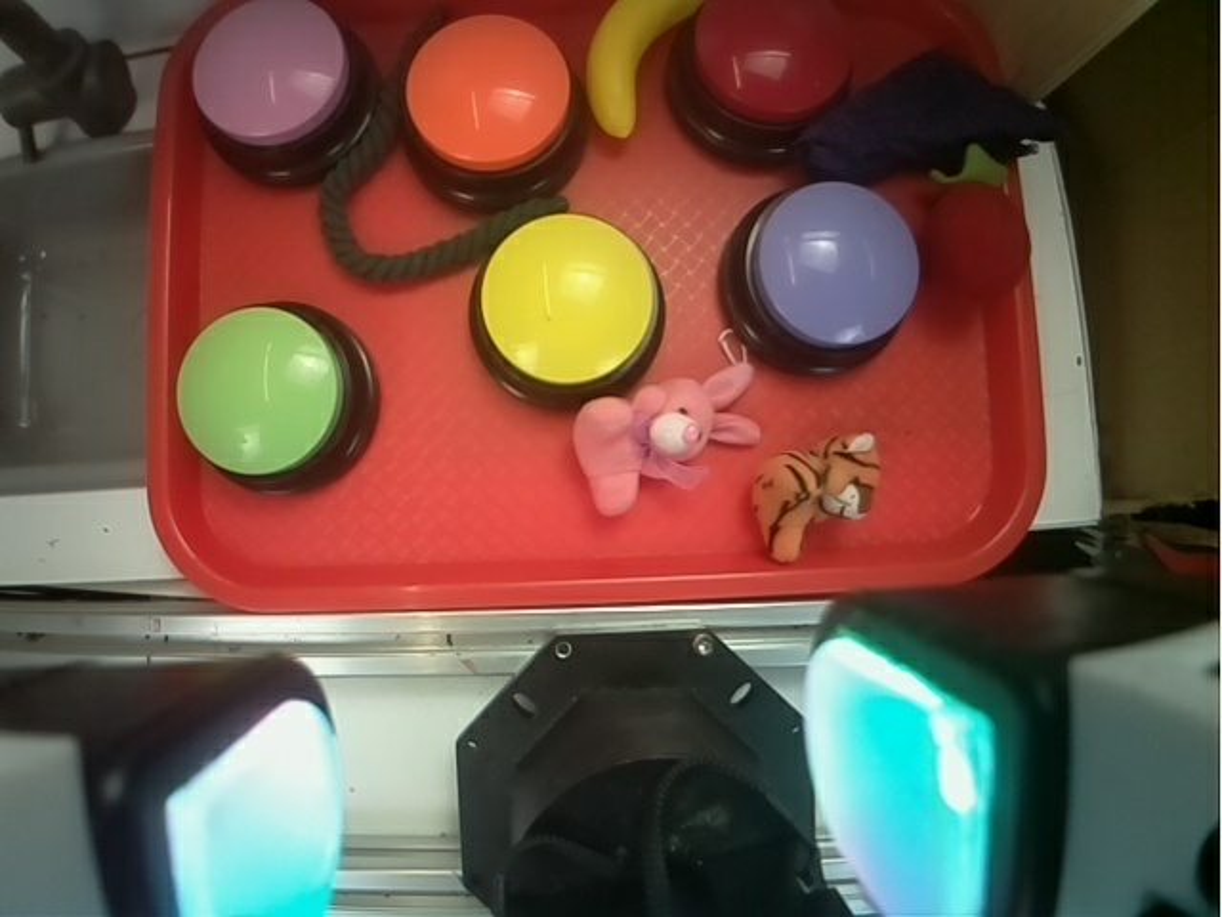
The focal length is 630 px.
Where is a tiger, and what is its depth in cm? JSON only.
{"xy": [799, 488], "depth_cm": 25.4}
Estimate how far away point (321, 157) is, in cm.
27.7
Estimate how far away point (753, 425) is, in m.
0.29
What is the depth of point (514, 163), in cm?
26.7
